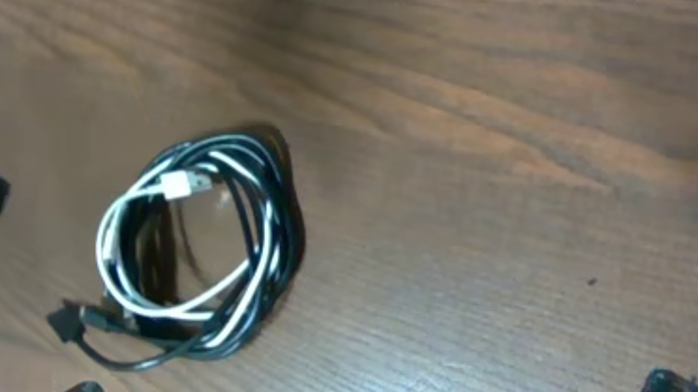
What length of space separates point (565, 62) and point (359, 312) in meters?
0.150

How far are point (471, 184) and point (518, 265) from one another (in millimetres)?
43

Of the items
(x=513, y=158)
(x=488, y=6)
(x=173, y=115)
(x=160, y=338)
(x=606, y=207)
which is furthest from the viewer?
(x=173, y=115)

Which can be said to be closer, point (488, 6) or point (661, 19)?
point (661, 19)

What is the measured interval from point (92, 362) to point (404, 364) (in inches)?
7.89

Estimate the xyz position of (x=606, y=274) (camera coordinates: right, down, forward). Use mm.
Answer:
(107, 33, 248)

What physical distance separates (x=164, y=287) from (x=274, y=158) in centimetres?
10.1

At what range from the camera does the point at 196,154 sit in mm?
338

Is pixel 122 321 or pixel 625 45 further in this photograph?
pixel 122 321

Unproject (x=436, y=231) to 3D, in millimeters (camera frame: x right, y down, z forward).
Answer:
(41, 17, 284)

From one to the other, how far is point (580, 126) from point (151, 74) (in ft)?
0.859

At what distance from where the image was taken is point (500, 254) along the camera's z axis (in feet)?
0.882

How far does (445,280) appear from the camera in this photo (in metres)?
0.277

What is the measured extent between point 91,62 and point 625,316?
14.28 inches

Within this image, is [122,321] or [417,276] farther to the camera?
[122,321]

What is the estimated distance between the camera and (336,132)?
0.319 m

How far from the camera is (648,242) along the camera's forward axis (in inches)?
9.58

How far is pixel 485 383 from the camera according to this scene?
0.260m

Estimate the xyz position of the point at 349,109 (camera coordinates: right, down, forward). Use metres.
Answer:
(0.001, -0.044, 0.318)

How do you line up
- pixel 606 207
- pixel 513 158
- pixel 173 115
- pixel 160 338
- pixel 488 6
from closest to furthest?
pixel 606 207, pixel 513 158, pixel 488 6, pixel 160 338, pixel 173 115

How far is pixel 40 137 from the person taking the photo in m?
0.425

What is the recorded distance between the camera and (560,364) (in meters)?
0.249

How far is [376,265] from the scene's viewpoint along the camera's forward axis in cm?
29.4
